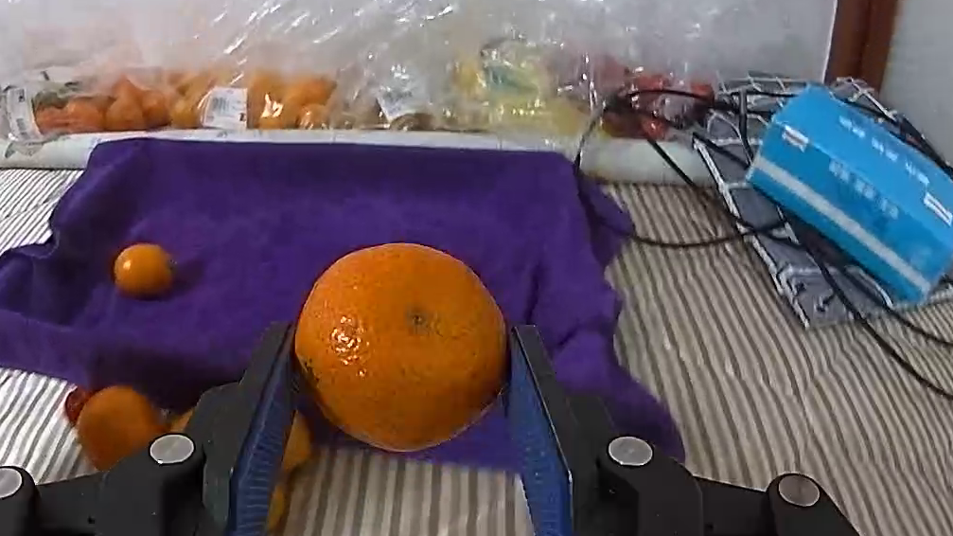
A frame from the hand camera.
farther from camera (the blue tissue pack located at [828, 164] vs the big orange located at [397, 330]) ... the blue tissue pack
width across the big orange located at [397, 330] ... 4.0 centimetres
